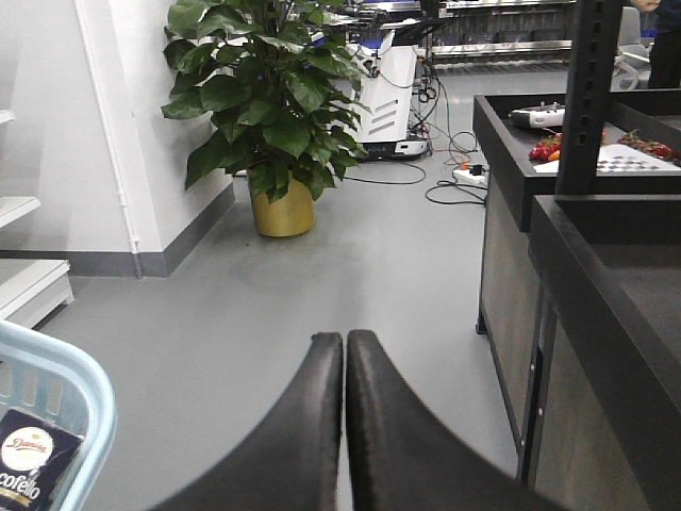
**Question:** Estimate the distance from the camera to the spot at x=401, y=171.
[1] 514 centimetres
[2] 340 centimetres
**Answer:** 2

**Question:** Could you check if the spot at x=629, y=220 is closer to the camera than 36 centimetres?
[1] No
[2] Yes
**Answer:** 1

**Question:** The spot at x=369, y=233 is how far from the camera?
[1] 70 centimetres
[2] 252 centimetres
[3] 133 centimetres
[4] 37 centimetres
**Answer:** 2

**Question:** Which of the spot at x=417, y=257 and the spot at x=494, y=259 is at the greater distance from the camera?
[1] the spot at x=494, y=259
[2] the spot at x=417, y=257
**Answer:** 2

